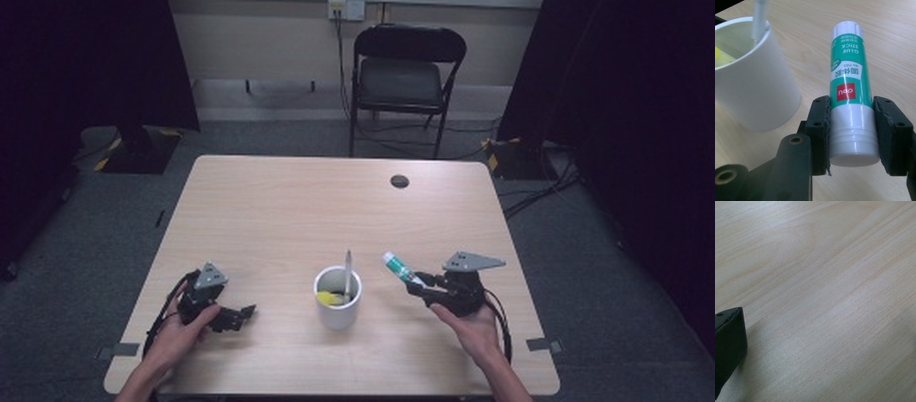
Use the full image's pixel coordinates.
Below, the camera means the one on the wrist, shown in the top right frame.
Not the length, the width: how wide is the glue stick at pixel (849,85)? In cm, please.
2.3 centimetres
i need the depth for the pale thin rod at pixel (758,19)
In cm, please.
15.5 centimetres
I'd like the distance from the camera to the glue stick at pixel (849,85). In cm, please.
9.9 centimetres
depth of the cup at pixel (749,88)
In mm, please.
158 millimetres
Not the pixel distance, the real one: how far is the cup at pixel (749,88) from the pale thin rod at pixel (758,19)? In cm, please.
5.9 centimetres
